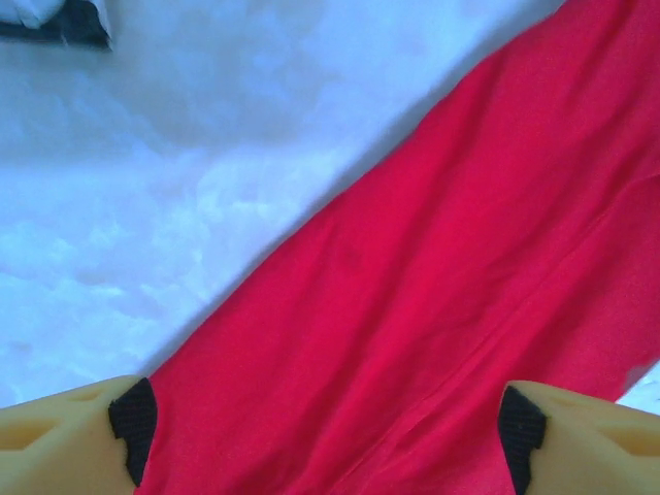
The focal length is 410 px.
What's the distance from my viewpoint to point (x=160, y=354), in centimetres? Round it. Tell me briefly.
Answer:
From the lens, point (x=160, y=354) is about 22 cm away.
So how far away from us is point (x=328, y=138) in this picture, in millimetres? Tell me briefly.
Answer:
From the viewpoint of this photo, point (x=328, y=138) is 232 mm away.
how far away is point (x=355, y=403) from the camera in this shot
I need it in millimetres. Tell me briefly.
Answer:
The z-distance from the camera to point (x=355, y=403) is 229 mm.
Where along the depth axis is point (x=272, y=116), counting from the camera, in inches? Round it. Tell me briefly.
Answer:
The distance between the lens and point (x=272, y=116) is 9 in.
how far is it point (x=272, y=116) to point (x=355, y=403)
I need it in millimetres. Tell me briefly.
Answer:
The estimated distance from point (x=355, y=403) to point (x=272, y=116) is 168 mm.
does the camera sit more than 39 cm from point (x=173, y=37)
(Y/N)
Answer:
N
